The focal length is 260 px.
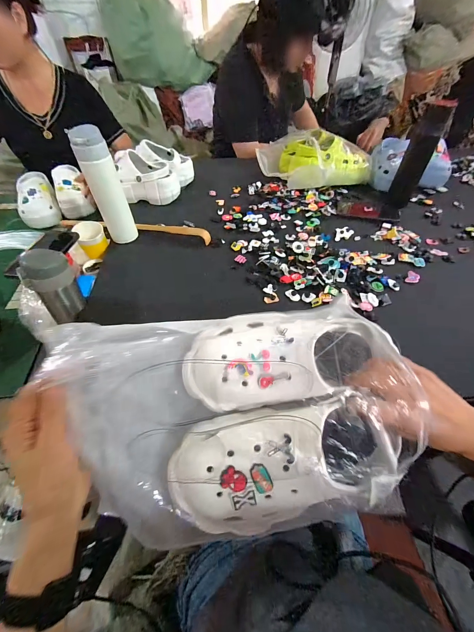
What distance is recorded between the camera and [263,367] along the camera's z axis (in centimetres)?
30.0

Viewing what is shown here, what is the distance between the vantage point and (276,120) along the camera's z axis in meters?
1.10

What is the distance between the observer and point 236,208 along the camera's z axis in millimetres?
739

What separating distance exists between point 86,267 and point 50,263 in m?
0.20

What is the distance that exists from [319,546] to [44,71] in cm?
148.5

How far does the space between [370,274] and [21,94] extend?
124.4 cm

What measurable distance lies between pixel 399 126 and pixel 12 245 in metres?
1.64

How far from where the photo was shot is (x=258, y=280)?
21.56 inches

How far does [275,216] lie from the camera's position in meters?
0.71

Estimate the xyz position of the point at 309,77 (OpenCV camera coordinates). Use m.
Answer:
(0.566, -1.874, 2.037)

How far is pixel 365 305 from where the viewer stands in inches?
19.63

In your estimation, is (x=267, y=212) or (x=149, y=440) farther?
(x=267, y=212)

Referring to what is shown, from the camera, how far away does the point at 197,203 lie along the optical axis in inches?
29.88

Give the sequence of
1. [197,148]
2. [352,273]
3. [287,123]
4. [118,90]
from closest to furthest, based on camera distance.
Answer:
1. [352,273]
2. [287,123]
3. [197,148]
4. [118,90]

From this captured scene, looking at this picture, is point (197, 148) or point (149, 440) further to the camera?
point (197, 148)

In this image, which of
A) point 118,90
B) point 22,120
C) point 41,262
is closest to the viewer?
point 41,262

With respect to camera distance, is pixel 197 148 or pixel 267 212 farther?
pixel 197 148

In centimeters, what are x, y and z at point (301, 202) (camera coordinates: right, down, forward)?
(18.7, -32.9, 75.3)

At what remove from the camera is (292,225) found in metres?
0.68

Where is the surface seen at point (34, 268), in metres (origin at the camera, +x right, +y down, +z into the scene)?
(-0.317, -0.074, 0.406)

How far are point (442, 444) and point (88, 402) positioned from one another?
0.36m

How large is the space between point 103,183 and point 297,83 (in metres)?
1.03

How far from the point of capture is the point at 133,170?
27.97 inches
